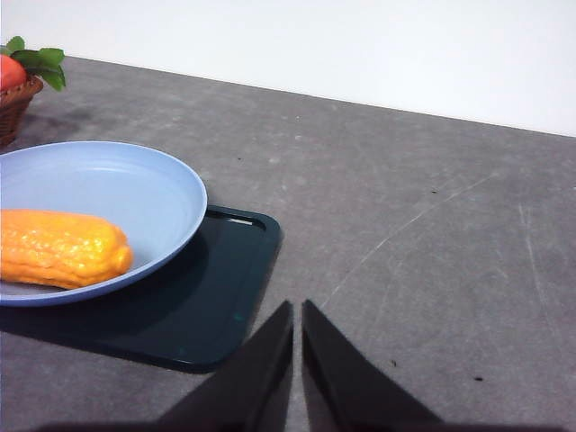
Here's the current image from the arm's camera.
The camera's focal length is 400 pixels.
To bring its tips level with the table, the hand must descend 12cm.
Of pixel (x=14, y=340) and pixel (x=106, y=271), pixel (x=14, y=340) is lower.
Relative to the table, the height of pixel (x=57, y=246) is 4cm.
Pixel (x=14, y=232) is 5cm above the table.
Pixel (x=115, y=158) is 2cm above the table.
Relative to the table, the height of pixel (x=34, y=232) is 5cm.
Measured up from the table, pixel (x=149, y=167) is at 2cm.
